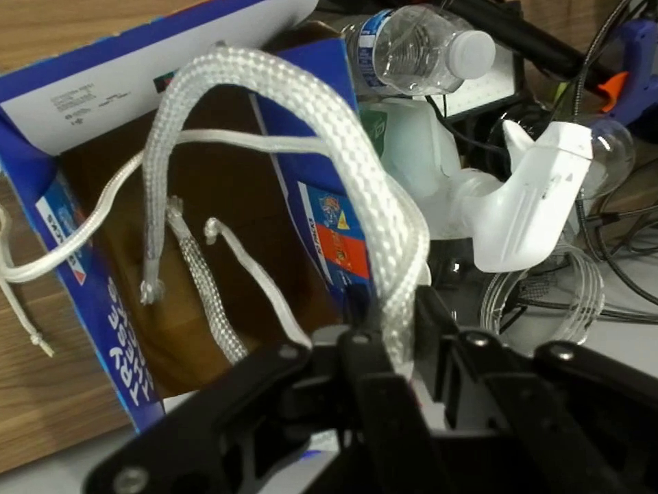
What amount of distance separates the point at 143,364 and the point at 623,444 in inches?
10.42

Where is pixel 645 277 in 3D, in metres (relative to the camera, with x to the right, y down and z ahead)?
(0.396, 0.039, 0.657)

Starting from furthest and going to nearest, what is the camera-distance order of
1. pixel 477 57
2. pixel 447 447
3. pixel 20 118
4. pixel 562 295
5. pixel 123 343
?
1. pixel 562 295
2. pixel 477 57
3. pixel 123 343
4. pixel 20 118
5. pixel 447 447

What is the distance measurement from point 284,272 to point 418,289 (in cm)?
34.8

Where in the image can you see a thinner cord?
(251,140)

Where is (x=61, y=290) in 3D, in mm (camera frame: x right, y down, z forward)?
(-243, 40, 444)

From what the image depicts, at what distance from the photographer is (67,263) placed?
0.754ft

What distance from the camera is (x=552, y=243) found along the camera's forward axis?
0.30m

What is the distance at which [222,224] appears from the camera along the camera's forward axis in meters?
0.46

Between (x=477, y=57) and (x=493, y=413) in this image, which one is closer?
(x=493, y=413)

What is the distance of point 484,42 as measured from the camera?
30.3 centimetres

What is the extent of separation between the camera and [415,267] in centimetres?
15.5

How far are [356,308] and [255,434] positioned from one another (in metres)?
0.05

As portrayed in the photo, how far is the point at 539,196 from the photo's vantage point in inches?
11.24

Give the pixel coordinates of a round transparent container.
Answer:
(590,302)

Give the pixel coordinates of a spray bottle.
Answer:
(528,213)

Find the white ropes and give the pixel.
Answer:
(364, 172)

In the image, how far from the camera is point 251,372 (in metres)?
0.11

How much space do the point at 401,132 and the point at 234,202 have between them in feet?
0.56

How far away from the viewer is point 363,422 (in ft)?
0.29

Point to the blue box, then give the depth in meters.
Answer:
[25, 168], 0.221 meters

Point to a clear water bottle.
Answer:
[415,51]

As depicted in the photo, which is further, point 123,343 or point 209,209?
point 209,209
